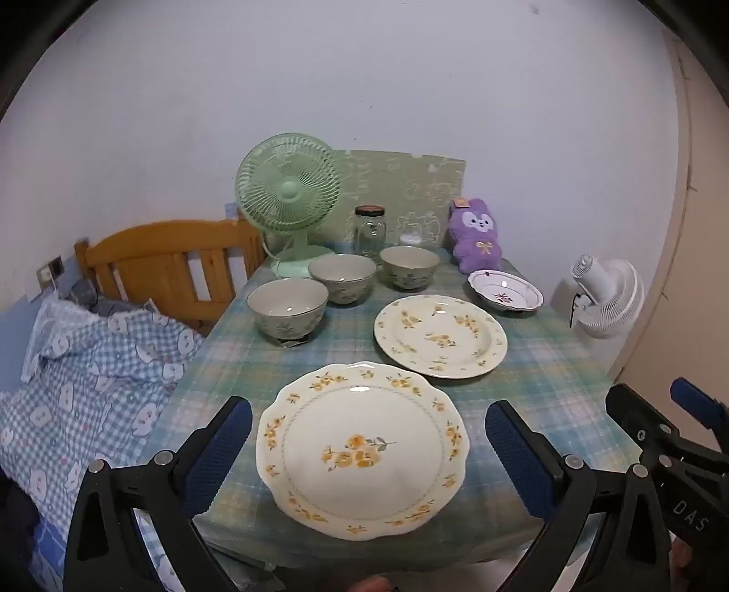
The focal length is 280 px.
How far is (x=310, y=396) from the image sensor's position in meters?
0.314

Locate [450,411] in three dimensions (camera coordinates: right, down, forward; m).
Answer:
(0.091, 0.103, 0.286)

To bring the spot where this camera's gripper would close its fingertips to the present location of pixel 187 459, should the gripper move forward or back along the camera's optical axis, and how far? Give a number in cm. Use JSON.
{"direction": "back", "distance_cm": 6.7}

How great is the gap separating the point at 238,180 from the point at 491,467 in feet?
2.009

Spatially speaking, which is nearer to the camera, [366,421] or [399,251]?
[366,421]

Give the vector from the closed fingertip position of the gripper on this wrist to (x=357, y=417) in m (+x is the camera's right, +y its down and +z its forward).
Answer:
(-0.011, 0.080, 0.175)

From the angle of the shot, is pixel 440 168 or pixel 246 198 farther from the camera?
pixel 440 168

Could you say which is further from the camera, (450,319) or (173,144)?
(173,144)

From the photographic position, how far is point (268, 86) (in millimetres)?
523

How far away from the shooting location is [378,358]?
16.05 inches

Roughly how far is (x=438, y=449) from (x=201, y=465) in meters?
0.251

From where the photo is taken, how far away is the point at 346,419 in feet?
0.994

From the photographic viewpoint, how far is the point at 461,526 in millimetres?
203

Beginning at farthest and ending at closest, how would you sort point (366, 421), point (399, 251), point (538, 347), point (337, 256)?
point (399, 251) → point (337, 256) → point (538, 347) → point (366, 421)

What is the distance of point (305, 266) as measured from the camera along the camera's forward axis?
63.1 centimetres

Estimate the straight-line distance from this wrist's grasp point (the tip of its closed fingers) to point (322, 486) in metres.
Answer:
0.169

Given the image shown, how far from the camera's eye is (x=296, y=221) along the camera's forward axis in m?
0.525

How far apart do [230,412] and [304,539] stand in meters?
0.195

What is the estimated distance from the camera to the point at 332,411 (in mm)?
309

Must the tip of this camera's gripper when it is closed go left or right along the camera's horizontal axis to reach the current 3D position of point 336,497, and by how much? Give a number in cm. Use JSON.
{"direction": "left", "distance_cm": 2.9}

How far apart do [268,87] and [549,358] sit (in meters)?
0.901

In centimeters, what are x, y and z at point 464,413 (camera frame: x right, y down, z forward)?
(12.1, 12.0, 32.2)

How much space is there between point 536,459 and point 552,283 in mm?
1011

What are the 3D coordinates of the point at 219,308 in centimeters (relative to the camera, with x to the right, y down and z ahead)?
(-51.1, -2.9, 87.3)

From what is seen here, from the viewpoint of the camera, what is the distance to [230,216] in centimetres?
72.7

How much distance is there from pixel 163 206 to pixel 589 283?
4.477 ft

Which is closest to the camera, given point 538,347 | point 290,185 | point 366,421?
point 366,421
